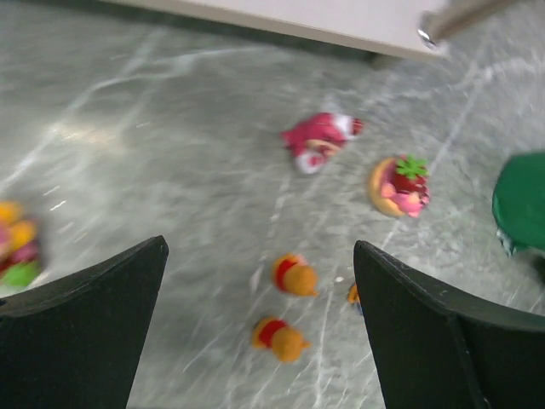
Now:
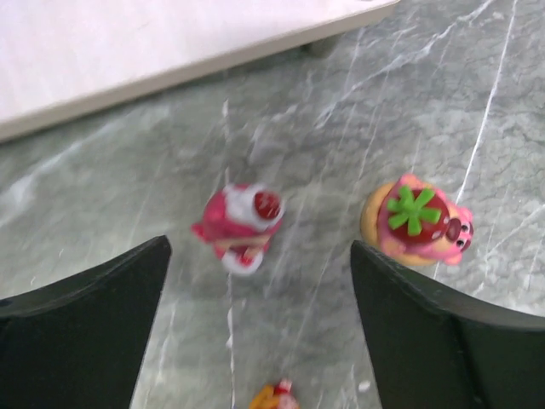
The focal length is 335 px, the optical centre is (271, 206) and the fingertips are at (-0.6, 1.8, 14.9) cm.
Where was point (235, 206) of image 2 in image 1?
[338, 119]
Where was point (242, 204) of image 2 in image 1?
[343, 120]
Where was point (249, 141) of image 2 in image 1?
[323, 99]
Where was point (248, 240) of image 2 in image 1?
[331, 145]
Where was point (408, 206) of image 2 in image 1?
[409, 164]
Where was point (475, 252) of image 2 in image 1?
[418, 223]
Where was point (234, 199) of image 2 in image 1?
[337, 117]
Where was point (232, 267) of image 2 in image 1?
[302, 163]
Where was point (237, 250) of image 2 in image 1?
[318, 150]
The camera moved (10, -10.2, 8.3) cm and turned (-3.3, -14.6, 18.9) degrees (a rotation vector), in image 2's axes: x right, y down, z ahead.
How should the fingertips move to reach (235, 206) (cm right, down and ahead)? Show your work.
Match in image 1: (338, 119)
Lens distortion: small
Corrected for the turn = (338, 119) rotated by (3.3, 14.6, -18.9) degrees = (394, 57)
Shift in x = 394 - 235 = 159 px
Pixels from centre = 394 - 271 = 123 px
Depth = (focal length * move right - pixels from centre * move ahead) / shift = (335 * 10 - 123 * 8.3) / 159 = (3350 - 1020.9) / 159 = 2329.1 / 159 = 14.6 cm
Right of the camera = (x - centre x) * depth / focal length = (235 - 271) * 14.6 / 335 = -1.6 cm
Down from the camera = (y - centre y) * depth / focal length = (206 - 206) * 14.6 / 335 = 0.0 cm
From the fingertips = (right, down, depth) - fingertips = (-1.6, 0.0, 14.6) - (-0.6, 1.8, 14.9) = (-1.0, -1.8, -0.3) cm
Would closing now pinch that exact spot? maybe
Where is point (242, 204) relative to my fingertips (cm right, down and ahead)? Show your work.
Match in image 1: (343, 120)
Lens distortion: small
Corrected for the turn = (343, 120) rotated by (3.3, 14.6, -18.9) degrees = (400, 56)
Shift in x = 400 - 242 = 158 px
Pixels from centre = 400 - 271 = 129 px
Depth = (focal length * move right - pixels from centre * move ahead) / shift = (335 * 10 - 129 * 8.3) / 158 = (3350 - 1070.7) / 158 = 2279.3 / 158 = 14.4 cm
Right of the camera = (x - centre x) * depth / focal length = (242 - 271) * 14.4 / 335 = -1.2 cm
Down from the camera = (y - centre y) * depth / focal length = (204 - 206) * 14.4 / 335 = -0.1 cm
From the fingertips = (right, down, depth) - fingertips = (-1.2, -0.1, 14.4) - (-0.6, 1.8, 14.9) = (-0.6, -1.9, -0.5) cm
Would closing now pinch that exact spot? maybe
